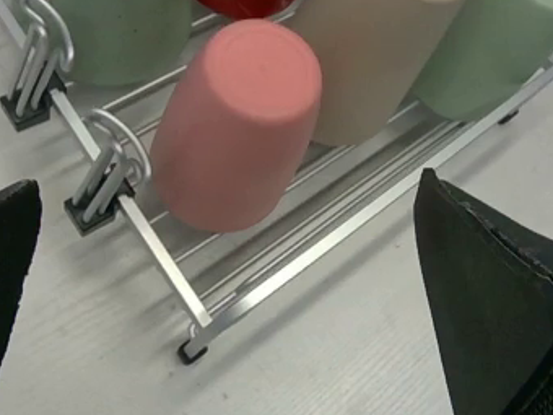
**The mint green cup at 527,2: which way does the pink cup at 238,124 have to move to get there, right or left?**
right

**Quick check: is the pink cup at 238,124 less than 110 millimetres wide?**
yes

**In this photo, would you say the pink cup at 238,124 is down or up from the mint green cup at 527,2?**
down

